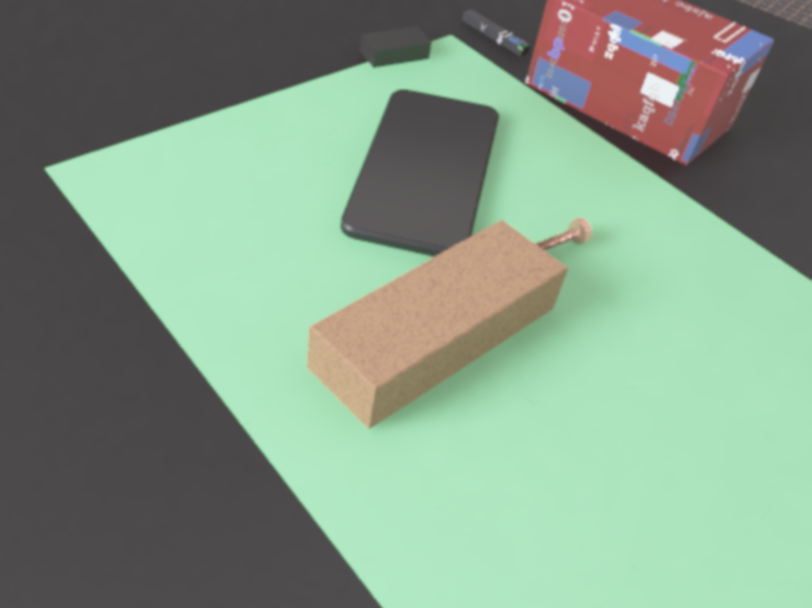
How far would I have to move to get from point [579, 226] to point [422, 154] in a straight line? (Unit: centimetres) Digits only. 10.4
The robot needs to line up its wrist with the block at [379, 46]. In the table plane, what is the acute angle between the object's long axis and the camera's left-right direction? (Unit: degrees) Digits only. 25
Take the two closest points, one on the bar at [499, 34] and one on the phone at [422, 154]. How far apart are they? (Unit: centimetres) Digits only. 8.5
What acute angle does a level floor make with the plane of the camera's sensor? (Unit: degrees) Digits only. 45
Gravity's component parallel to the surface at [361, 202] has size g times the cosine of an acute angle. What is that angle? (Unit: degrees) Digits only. 90
